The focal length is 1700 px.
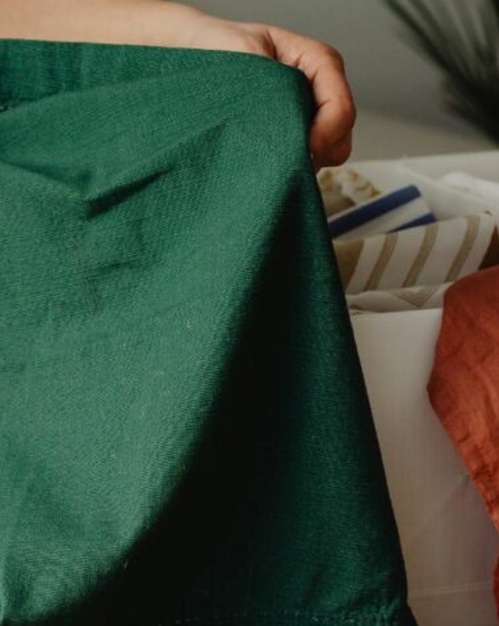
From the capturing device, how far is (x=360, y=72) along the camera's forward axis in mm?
4011

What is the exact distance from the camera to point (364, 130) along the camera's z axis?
3269 millimetres

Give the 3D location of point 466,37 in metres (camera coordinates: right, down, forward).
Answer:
(0.51, -0.64, 4.02)

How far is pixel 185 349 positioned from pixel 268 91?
13 centimetres

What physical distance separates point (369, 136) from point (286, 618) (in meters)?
2.51

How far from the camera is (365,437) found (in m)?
0.75

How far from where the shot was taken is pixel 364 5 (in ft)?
13.0

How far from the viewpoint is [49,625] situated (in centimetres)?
71

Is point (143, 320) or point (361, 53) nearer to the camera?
point (143, 320)

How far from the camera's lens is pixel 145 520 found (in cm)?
71

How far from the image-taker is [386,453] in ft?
2.64

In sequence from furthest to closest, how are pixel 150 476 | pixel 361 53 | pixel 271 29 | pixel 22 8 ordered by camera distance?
1. pixel 361 53
2. pixel 22 8
3. pixel 271 29
4. pixel 150 476

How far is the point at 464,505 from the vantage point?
0.82 metres

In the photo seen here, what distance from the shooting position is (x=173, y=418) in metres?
0.72

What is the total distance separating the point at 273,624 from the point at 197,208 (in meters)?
0.19

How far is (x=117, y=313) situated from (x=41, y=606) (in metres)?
0.14

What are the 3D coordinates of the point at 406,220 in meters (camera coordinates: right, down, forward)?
(0.10, -0.06, 1.06)

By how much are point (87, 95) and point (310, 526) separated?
0.79 feet

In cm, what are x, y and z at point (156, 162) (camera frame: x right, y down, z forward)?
(-4, -7, 77)

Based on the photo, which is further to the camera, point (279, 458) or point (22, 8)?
point (22, 8)

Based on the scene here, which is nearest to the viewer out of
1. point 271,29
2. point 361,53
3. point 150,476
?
point 150,476

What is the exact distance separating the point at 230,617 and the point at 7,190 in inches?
9.1

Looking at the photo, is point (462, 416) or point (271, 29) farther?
point (271, 29)
